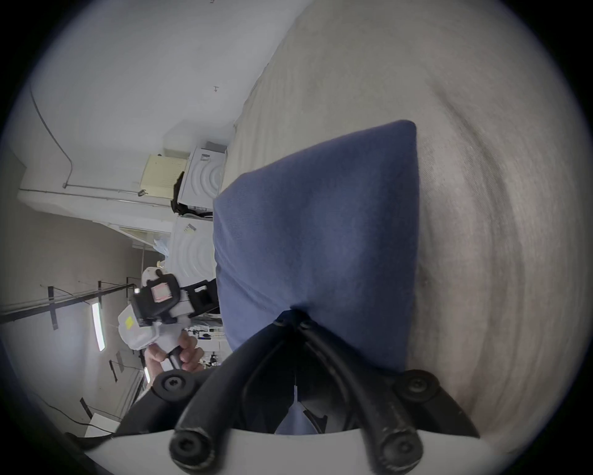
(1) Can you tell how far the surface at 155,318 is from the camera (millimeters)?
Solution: 153 mm.
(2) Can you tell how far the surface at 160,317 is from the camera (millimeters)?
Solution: 154 mm.
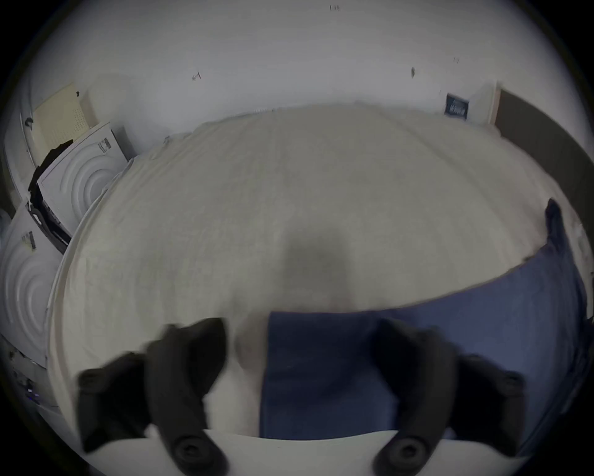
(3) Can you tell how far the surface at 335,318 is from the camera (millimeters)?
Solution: 98 mm.
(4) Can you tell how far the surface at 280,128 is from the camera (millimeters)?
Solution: 335 mm.
